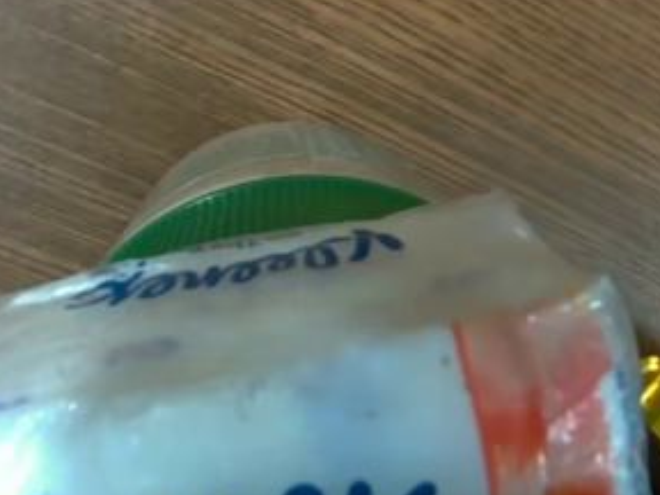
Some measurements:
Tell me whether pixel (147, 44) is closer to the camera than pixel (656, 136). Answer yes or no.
Yes.
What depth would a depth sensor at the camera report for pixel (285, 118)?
About 187 millimeters.
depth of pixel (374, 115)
About 191 millimeters.
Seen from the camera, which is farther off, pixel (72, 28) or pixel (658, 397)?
Pixel (658, 397).
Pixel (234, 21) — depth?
About 181 millimeters.
